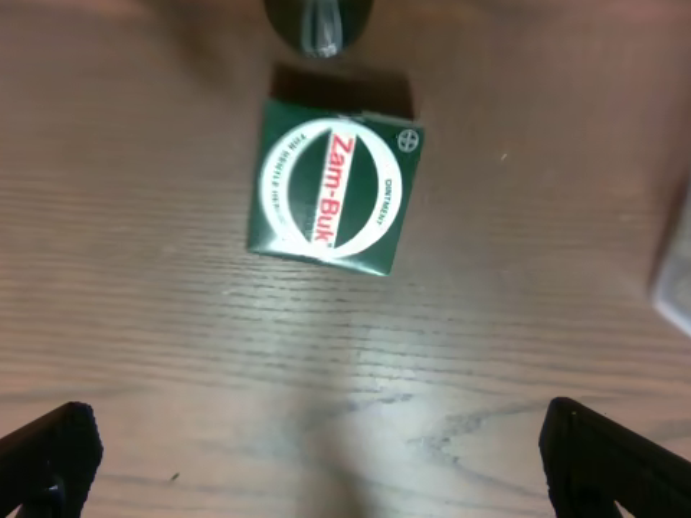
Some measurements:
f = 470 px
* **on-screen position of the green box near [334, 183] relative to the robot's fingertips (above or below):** above
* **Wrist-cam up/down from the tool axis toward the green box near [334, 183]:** up
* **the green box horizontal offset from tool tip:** right by 0.011 meters
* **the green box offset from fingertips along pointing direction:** 0.107 meters
